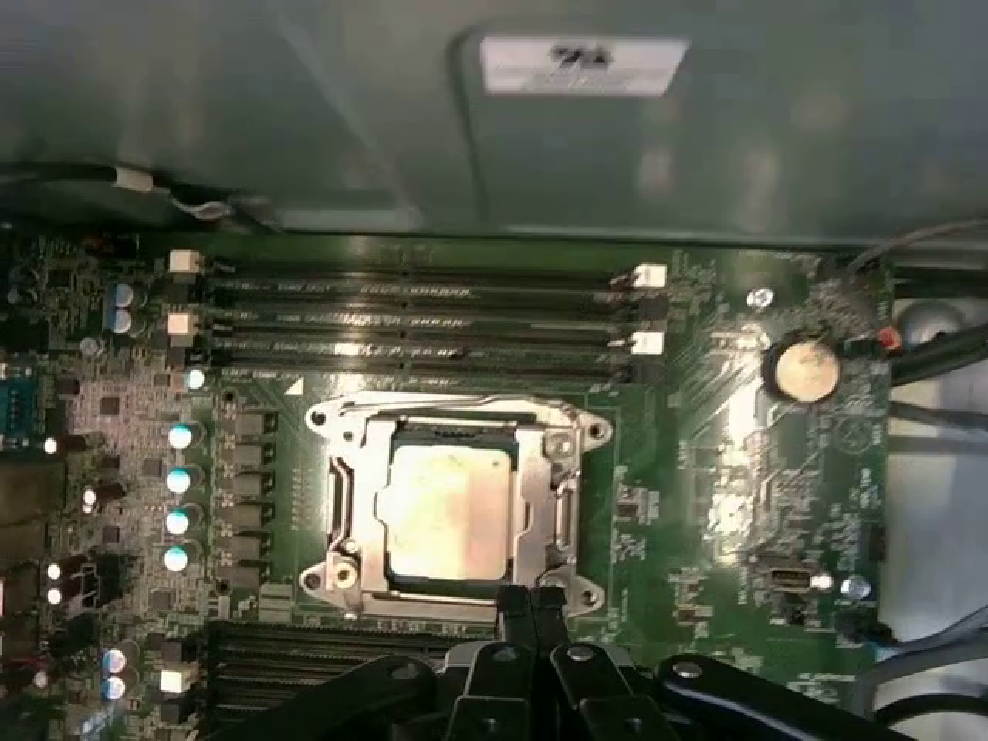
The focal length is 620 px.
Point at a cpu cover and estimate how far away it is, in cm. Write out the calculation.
Location: (358, 511)
Endpoints: (329, 503), (577, 512)
Size in pixels = sqrt((577 - 329)**2 + (512 - 503)**2) = 248 px
True size ~ 8.2 cm
Distance = focal length * true size / size in pixels = 620 * 8.2 / 248 = 20.5 cm
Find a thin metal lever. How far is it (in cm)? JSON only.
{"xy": [465, 405], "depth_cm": 20.5}
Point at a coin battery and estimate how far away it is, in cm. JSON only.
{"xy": [803, 366], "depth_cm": 19.6}
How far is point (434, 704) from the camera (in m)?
0.104
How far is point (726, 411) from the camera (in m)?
0.203
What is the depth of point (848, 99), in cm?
10.2
